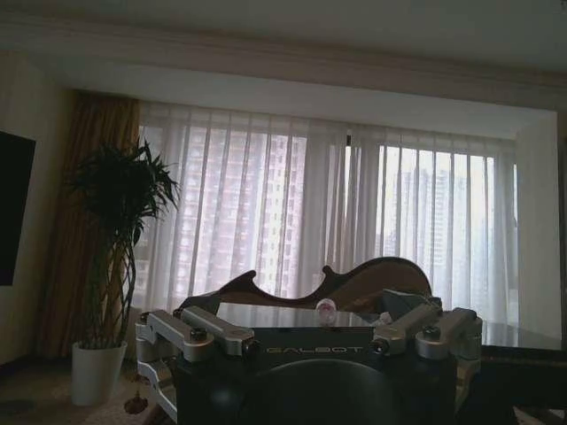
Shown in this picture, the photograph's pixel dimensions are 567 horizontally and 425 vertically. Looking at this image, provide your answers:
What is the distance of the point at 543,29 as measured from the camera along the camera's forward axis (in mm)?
2022

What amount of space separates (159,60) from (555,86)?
280.4cm

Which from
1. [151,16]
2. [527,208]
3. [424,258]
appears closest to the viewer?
[151,16]

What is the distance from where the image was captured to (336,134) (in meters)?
3.284

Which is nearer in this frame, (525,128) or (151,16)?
(151,16)

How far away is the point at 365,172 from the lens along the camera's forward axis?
10.760 ft

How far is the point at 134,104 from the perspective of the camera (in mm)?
3027

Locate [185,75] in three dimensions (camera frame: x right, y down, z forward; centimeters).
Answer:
(-69.8, -98.5, 244.7)

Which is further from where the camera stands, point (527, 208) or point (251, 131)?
point (251, 131)

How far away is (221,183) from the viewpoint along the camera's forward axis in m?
3.148

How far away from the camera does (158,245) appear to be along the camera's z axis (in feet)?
10.070

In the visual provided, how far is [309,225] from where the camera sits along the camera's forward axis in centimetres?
317.1

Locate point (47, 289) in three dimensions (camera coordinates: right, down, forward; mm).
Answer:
(-1925, 604, 2807)

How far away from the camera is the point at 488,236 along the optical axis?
10.782 feet

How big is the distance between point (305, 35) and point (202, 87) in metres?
0.862

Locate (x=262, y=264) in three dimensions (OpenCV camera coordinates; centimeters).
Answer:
(-19.7, 43.1, 309.9)

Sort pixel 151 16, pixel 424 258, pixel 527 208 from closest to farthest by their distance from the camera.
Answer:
pixel 151 16 < pixel 527 208 < pixel 424 258

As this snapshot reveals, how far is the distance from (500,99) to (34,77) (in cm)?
330.6

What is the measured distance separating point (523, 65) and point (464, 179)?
1.157 metres

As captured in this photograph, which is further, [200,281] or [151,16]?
[200,281]

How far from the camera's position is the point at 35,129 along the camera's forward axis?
2.525 m

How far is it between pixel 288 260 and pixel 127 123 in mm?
1836

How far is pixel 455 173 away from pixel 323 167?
1.281m
